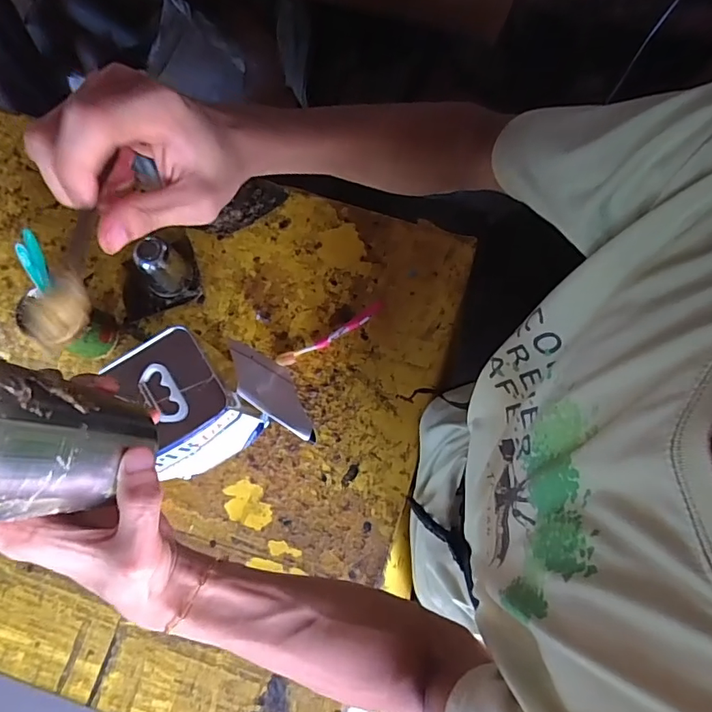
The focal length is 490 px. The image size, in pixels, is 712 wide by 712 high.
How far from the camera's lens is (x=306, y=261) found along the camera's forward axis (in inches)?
30.14

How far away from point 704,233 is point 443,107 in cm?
22.2

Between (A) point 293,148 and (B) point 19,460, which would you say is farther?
(A) point 293,148

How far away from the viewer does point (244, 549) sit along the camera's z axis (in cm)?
67.2

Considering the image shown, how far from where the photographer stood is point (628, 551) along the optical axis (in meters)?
0.219

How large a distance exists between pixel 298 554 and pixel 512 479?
1.313ft

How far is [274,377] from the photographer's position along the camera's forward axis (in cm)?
68.3

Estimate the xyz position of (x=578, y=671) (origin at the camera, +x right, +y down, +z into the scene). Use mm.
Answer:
(99, 141, 217)

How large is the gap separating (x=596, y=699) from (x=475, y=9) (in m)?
1.167

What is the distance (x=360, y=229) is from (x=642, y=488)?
63.1 centimetres

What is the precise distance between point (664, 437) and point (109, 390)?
26.9 centimetres

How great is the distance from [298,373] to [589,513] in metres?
0.517

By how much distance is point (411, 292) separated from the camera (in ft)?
2.466

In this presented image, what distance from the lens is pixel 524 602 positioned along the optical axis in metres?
0.275

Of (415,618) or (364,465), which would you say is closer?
(415,618)

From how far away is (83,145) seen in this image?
200 millimetres

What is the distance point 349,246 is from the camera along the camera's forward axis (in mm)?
771

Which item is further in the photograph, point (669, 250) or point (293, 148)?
point (293, 148)

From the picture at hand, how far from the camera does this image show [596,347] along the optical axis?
0.281m

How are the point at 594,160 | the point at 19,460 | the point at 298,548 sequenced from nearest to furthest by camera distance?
the point at 19,460, the point at 594,160, the point at 298,548

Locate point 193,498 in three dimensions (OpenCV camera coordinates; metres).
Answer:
(-0.230, 0.202, 0.690)

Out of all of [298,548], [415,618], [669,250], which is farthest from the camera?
[298,548]

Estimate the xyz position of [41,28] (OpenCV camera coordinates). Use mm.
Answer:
(-911, -948, 1406)
